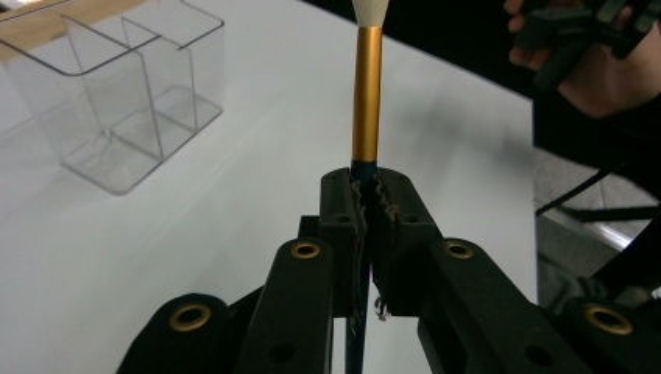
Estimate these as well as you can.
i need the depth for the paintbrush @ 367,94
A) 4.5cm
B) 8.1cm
B
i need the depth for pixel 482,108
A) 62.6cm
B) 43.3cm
B
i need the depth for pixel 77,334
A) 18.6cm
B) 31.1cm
A
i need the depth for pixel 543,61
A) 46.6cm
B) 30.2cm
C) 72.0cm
B
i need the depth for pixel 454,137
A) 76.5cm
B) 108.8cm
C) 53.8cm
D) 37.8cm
D
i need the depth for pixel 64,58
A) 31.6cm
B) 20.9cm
B
